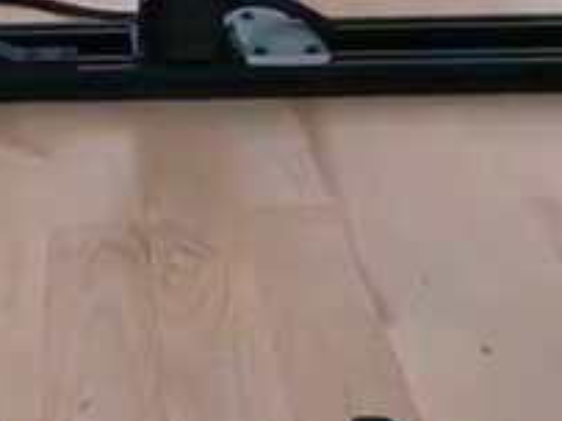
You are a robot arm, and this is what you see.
> Give me the depth of the surface at x=496, y=231.
[A] 75 cm
[B] 46 cm
B
> please estimate depth for the surface at x=466, y=114
[A] 56 cm
[B] 84 cm
[C] 37 cm
A
> how far away is the surface at x=460, y=145 from the camera in this shot
[A] 85 cm
[B] 53 cm
B
